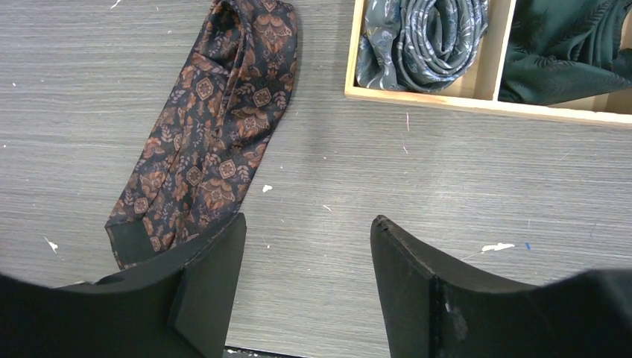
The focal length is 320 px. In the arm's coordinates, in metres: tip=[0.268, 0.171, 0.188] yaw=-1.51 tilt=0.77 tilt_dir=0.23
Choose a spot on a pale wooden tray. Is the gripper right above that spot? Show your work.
Pale wooden tray: pixel (615, 104)
Going straight down, the gripper lands at: (336, 180)
Gap right in the image ≈ 0.216 m
Gap up in the image ≈ 0.067 m
Image right, in the arm's axes = (cos(yaw), sin(yaw)) = (cos(-1.51), sin(-1.51)) = (0.061, -0.998)
Image up, in the arm's axes = (-sin(yaw), cos(yaw)) = (0.998, 0.061)
Move = gap right × image right + gap up × image up = 0.216 × (0.061, -0.998) + 0.067 × (0.998, 0.061) = (0.080, -0.211) m
Target = tip + move = (0.268, 0.171) + (0.080, -0.211) = (0.348, -0.040) m
Length of the move = √(0.080² + (-0.211)²) = 0.226 m
Lined up (within 0.02 m)? 0.226 ≥ 0.02, so no
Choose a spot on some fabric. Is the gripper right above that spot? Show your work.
Fabric: pixel (185, 190)
Going straight down, the gripper lands at: (336, 180)
Gap right in the image ≈ -0.162 m
Gap up in the image ≈ -0.012 m
Image right, in the arm's axes = (cos(yaw), sin(yaw)) = (cos(-1.51), sin(-1.51)) = (0.061, -0.998)
Image up, in the arm's axes = (-sin(yaw), cos(yaw)) = (0.998, 0.061)
Move = gap right × image right + gap up × image up = -0.162 × (0.061, -0.998) + (-0.012) × (0.998, 0.061) = (-0.022, 0.161) m
Target = tip + move = (0.268, 0.171) + (-0.022, 0.161) = (0.246, 0.332) m
Length of the move = √((-0.022)² + 0.161²) = 0.162 m
Lined up (within 0.02 m)? 0.162 ≥ 0.02, so no
